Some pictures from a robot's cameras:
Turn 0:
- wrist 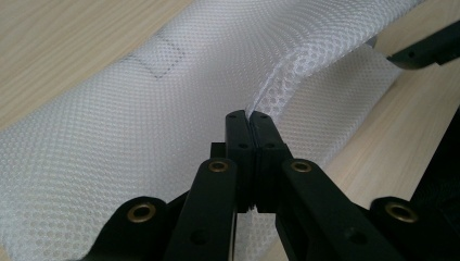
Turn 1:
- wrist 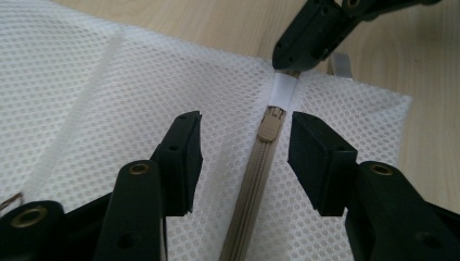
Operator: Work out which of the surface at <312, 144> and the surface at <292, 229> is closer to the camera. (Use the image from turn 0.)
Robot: The surface at <292, 229>
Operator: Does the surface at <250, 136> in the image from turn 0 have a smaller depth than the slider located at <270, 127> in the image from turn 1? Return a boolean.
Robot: True
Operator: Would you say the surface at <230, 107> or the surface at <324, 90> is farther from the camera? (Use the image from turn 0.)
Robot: The surface at <324, 90>
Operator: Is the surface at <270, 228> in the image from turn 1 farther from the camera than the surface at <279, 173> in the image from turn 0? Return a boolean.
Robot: True
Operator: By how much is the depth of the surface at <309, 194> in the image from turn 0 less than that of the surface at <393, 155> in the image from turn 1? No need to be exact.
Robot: 3 inches
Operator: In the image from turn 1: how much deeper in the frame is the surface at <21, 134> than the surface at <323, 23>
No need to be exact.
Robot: 1 inch
